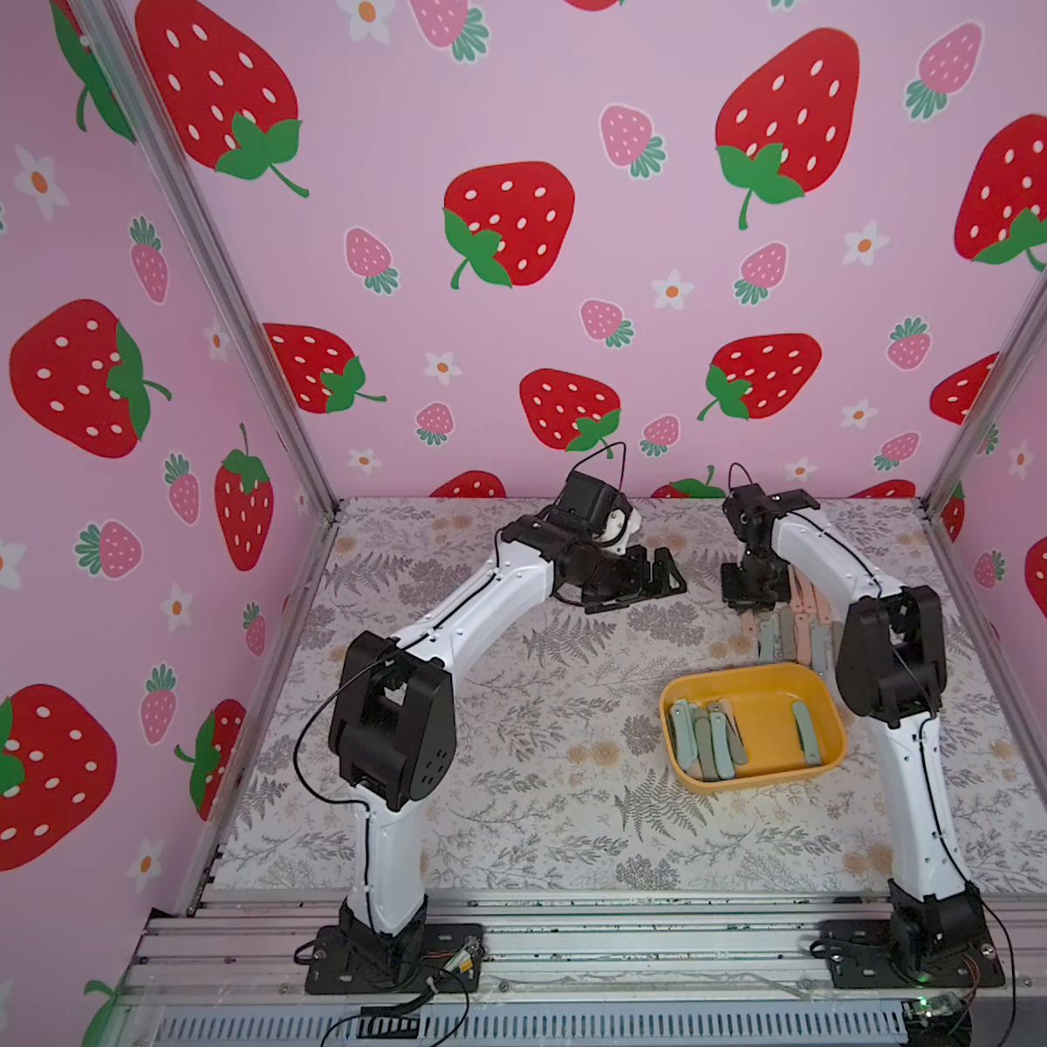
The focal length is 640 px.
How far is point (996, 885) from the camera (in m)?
0.806
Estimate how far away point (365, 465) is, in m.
1.201
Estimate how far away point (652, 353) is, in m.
1.037
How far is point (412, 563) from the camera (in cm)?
114.3
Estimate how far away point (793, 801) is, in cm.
87.2
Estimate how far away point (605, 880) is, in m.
0.811
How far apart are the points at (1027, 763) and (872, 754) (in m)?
0.418
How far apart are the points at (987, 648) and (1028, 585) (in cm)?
13.1
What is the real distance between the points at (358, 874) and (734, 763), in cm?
50.1
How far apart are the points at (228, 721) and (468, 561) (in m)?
0.446
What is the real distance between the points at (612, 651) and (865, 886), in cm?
46.9
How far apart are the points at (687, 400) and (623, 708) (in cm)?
53.3
